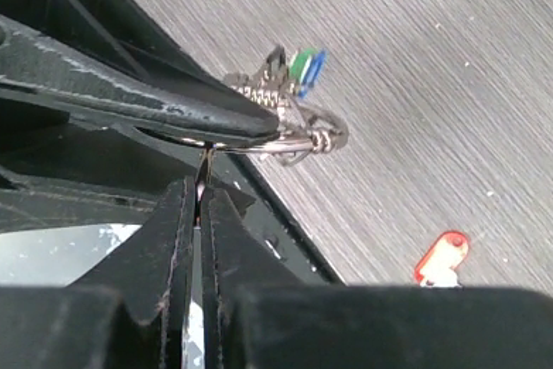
Input: Please estimate the fingertips' distance from the red key.
Output: About 0.322 metres.
